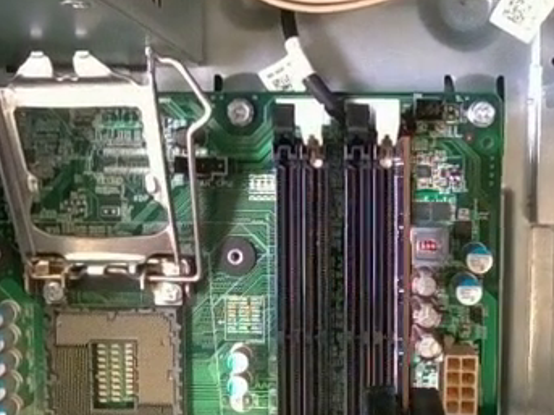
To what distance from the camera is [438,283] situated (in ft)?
0.604

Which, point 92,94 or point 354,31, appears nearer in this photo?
point 92,94

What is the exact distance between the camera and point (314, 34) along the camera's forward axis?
7.87 inches

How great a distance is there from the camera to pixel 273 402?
0.655 feet

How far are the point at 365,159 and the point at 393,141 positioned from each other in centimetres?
1.0

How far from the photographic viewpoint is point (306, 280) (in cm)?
19.1

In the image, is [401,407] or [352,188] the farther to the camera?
[352,188]

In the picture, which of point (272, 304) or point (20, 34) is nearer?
point (20, 34)

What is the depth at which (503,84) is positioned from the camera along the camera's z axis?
0.629 feet

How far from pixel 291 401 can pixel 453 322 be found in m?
0.054

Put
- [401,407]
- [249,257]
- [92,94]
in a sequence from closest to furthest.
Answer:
1. [401,407]
2. [92,94]
3. [249,257]

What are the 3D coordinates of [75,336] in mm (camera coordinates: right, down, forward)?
(-61, 40, 204)

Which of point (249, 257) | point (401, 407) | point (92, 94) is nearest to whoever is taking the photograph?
point (401, 407)

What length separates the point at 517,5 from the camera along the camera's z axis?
0.160 m

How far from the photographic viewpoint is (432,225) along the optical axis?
186mm

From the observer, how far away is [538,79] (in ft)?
0.616

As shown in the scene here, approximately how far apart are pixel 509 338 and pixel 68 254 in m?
0.139

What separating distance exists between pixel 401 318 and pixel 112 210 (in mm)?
94

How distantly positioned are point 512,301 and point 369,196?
60mm

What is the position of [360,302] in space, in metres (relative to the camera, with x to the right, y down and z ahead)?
(0.025, 0.028, 0.188)

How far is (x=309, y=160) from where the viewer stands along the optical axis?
0.184 metres

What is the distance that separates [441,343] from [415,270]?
2.3 centimetres

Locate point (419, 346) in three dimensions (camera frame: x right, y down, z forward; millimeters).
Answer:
(41, 40, 182)
